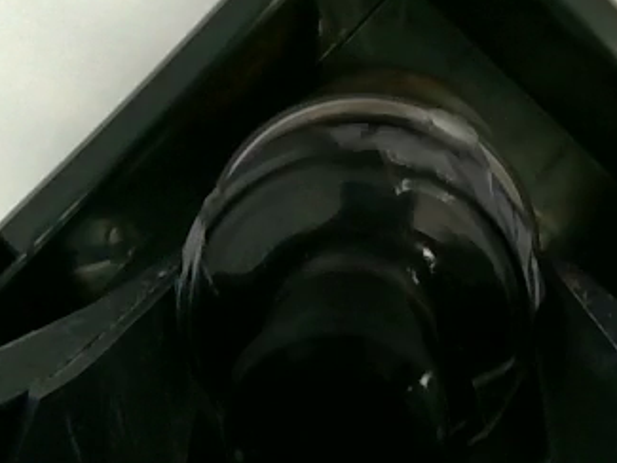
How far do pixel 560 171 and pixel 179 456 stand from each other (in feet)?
0.462

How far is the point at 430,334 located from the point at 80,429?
0.143ft

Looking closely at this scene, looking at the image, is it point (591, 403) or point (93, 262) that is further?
point (93, 262)

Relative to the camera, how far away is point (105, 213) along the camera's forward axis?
0.553 ft

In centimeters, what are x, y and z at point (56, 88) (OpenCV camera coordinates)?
(-7.8, -4.5, 23.9)

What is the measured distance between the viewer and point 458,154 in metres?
0.118

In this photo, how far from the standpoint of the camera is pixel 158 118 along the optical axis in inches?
6.15

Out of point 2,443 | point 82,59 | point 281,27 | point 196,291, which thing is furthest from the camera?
point 82,59

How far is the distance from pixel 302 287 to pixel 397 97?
0.044 m

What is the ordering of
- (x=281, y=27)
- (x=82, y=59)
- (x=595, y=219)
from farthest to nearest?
(x=82, y=59), (x=595, y=219), (x=281, y=27)

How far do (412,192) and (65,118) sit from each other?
16.1cm

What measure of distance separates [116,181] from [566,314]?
96mm

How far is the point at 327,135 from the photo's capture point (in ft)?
0.387

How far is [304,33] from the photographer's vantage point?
0.175 meters

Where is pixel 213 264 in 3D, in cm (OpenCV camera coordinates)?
(-1.4, 0.5, 11.6)

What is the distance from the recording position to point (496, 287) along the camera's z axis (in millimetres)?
111

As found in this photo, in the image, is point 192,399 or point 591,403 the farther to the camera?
point 192,399

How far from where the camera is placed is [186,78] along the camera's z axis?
0.154m

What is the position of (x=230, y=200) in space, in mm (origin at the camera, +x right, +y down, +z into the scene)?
(-12, -5, 118)

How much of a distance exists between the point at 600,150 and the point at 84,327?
0.149 metres

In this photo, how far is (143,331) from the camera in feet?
0.372

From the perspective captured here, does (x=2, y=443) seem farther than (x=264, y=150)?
No

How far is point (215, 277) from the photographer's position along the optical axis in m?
0.116
